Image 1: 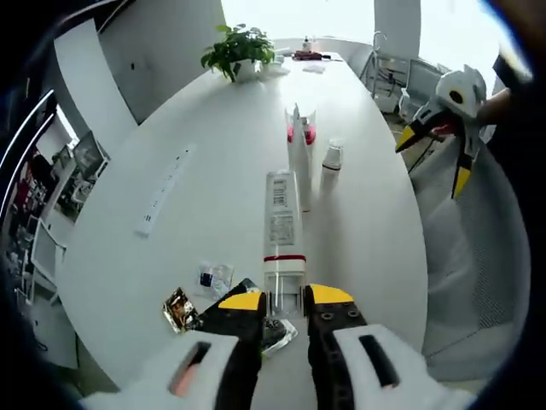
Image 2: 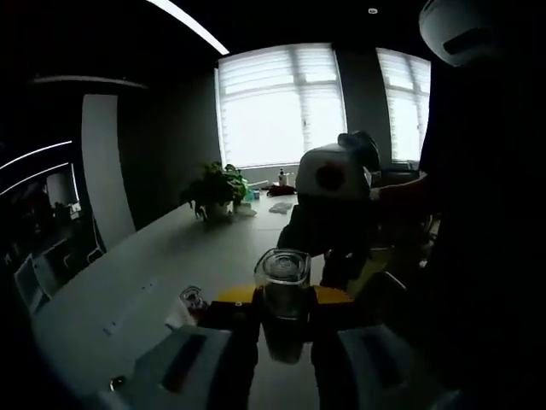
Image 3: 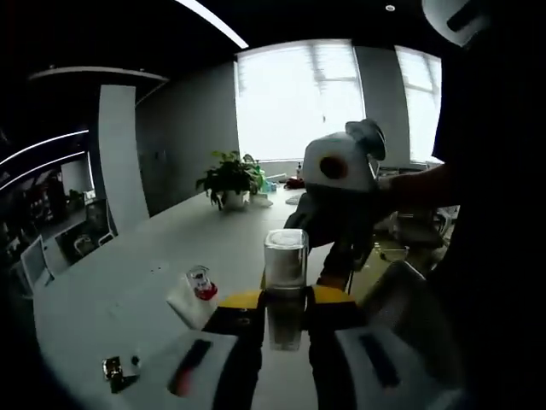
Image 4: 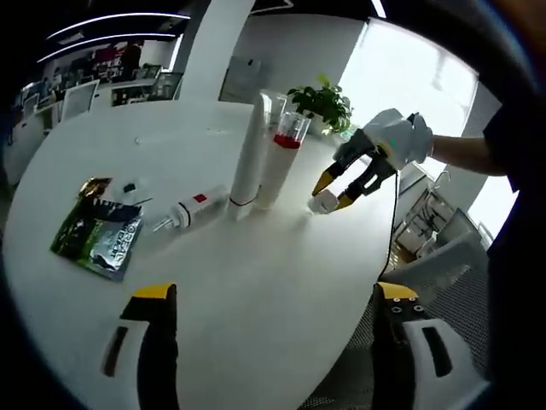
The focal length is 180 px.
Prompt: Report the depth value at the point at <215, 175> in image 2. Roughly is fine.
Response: 98 centimeters

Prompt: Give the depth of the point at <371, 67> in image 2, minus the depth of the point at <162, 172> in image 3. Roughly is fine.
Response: -122 centimeters

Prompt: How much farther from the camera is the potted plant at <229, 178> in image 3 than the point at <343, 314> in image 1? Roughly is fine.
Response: 90 centimeters

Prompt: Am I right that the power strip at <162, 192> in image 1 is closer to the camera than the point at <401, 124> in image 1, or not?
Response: yes

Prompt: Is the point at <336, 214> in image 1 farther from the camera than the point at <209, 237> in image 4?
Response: yes

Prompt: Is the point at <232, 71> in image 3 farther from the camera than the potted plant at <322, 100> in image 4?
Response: yes

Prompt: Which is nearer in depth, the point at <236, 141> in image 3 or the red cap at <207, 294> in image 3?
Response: the red cap at <207, 294> in image 3

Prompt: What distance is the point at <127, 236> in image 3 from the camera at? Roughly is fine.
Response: 75 centimeters

